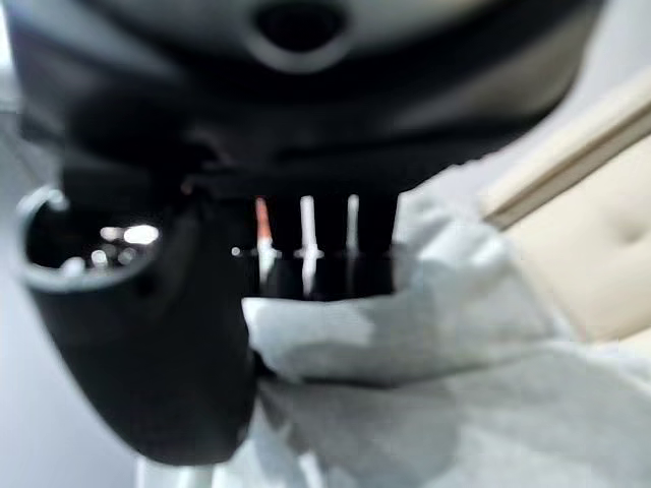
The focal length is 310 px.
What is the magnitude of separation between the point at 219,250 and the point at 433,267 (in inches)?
3.30

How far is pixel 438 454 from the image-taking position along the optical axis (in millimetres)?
101

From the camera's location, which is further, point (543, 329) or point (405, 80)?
point (543, 329)

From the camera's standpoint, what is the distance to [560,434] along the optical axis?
0.340 ft

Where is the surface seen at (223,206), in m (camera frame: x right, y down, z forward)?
(-0.030, -0.014, 0.091)

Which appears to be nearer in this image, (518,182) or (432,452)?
(432,452)

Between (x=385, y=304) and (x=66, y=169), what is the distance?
0.307 ft

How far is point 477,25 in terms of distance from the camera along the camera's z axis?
1.67 inches

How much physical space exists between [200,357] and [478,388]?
0.095m

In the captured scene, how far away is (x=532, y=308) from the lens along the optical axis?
114 millimetres

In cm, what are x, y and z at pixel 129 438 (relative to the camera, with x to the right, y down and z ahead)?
(-4.9, 4.6, 7.7)

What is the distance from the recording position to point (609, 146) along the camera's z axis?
2.445ft

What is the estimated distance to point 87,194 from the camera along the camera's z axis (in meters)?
0.058

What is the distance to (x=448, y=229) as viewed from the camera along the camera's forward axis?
127mm

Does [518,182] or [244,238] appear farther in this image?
[518,182]

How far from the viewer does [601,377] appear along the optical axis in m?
0.115

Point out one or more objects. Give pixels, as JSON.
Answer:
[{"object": "cloth", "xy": [427, 336]}]

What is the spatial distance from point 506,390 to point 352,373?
55 mm
